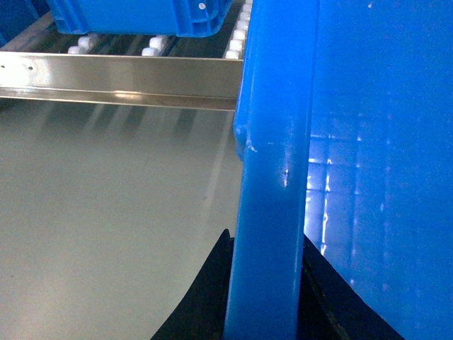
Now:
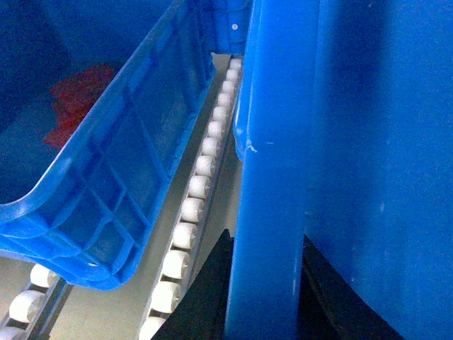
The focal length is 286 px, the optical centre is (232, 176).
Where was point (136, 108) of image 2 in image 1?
out of view
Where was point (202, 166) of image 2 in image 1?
[233, 45]
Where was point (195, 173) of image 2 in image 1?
[228, 50]
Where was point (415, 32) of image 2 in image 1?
out of view
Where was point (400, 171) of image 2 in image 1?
out of view
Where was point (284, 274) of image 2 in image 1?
on the gripper
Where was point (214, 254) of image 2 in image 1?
on the gripper
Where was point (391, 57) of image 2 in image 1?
out of view
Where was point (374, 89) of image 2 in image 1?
out of view
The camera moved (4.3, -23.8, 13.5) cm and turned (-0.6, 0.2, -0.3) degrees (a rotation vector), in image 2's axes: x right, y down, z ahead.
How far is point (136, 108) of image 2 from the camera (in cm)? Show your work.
In image 1: out of view, so can't triangulate
Depth by eye ≈ 27.5 cm
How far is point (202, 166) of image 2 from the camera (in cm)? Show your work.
In image 1: (233, 45)
Lens distortion: small
Without the rotation = (233, 45) rotated by (0.6, -0.2, 0.3) degrees = (233, 41)
Parallax in y = 41 - 166 = -125 px
Pixels from centre = 41 - 176 = -135 px
Depth = (focal length × move down - pixels from centre × move ahead) / parallax = (286 × (-23.8) - (-135) × 13.5) / (-125) = (-6806.8 - (-1822.5)) / (-125) = -4984.3 / (-125) = 39.9 cm
